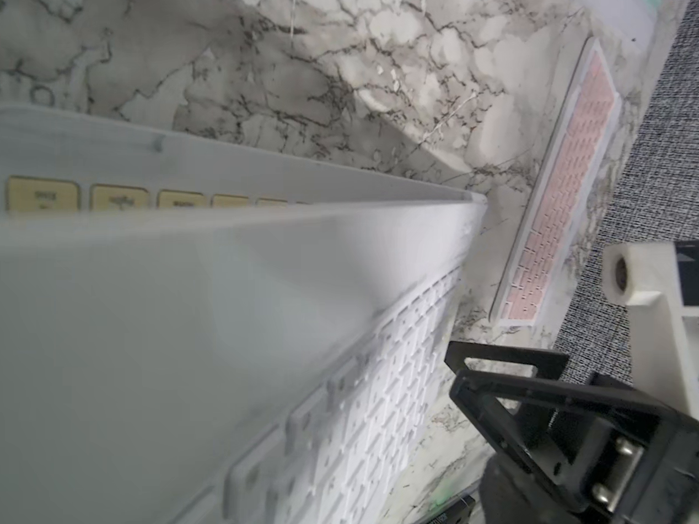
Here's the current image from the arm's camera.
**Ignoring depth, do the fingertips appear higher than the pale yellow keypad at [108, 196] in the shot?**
No.

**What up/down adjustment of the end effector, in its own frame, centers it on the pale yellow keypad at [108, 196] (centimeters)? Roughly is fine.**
Up by 6 cm.

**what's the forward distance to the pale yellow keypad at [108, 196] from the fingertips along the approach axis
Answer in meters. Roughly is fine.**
About 0.04 m.

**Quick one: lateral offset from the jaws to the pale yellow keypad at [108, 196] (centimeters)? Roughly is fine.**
Left by 6 cm.

